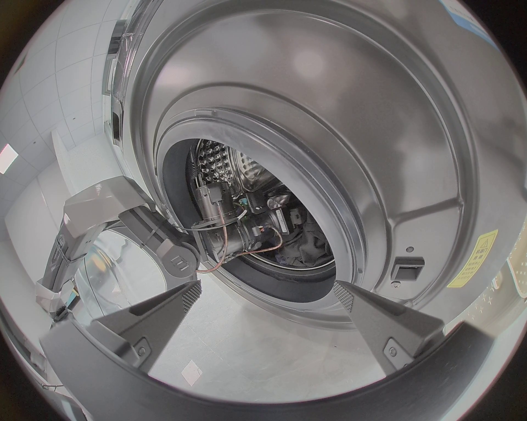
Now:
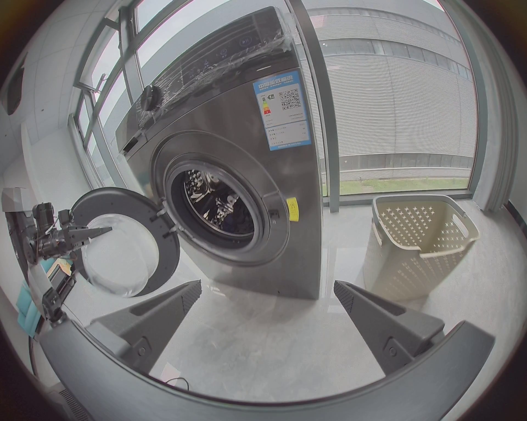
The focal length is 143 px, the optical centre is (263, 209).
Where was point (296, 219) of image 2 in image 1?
[461, 285]
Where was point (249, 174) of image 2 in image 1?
[367, 117]
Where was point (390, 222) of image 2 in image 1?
out of view
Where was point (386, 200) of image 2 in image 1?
out of view
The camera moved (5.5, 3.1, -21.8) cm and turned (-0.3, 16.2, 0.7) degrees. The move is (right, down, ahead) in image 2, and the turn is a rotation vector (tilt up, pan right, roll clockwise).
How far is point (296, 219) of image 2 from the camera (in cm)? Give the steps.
In image 1: (461, 285)
Lens distortion: too large to triangulate
Depth ≈ 29.1 cm
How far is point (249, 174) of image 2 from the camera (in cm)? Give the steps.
In image 1: (367, 117)
Lens distortion: too large to triangulate
Depth ≈ 27.0 cm
